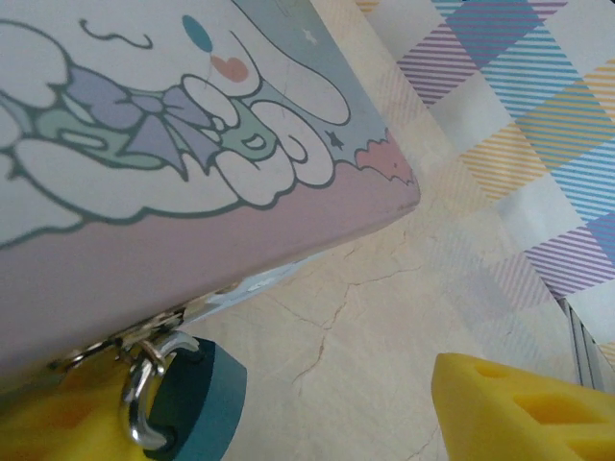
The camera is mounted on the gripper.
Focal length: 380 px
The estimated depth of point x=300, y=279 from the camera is 17.1 centimetres.
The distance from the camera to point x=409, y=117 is 43.4 centimetres.
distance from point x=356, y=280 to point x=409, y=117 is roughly 29.6 centimetres
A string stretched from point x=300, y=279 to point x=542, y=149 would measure 50.6 centimetres.
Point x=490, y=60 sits 52.4 centimetres from the camera.
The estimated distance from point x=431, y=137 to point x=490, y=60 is 17.6 centimetres.
